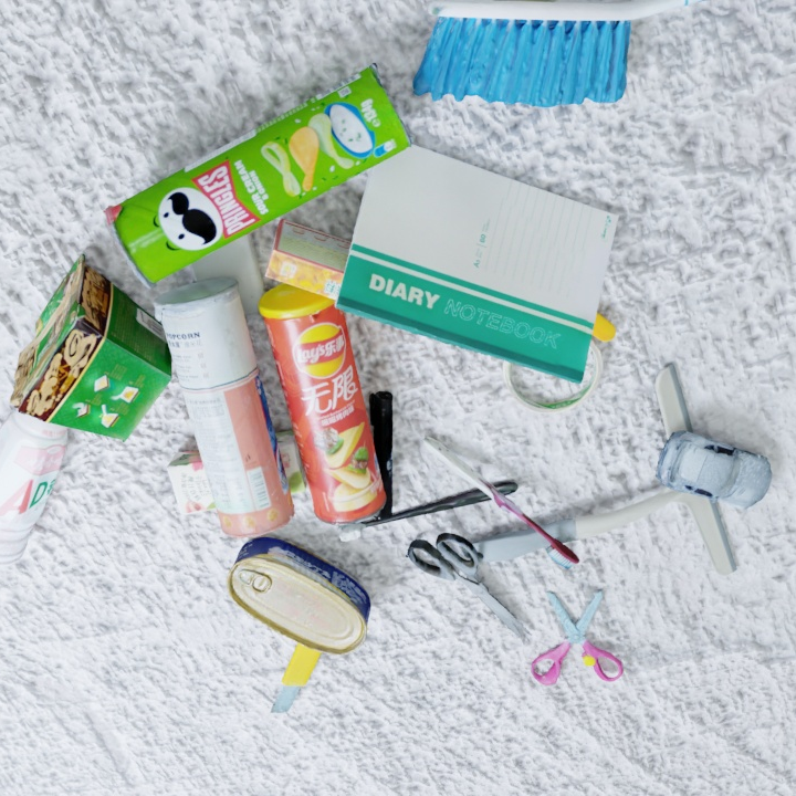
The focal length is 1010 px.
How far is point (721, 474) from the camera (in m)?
0.903
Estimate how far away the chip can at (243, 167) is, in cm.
78.4
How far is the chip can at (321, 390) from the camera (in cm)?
89.0
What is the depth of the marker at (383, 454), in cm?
95.0
